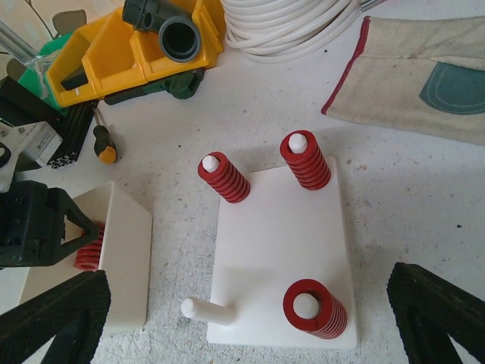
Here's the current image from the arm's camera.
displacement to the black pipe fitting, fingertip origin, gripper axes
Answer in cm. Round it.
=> 9 centimeters left, 7 centimeters up and 39 centimeters forward.
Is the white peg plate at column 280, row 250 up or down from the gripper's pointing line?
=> Down.
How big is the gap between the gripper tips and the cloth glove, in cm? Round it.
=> 28 centimeters.
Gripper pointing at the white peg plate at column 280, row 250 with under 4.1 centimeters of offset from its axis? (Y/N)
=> N.
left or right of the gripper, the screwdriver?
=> Left.
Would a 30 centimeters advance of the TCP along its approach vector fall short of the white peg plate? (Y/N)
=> N.
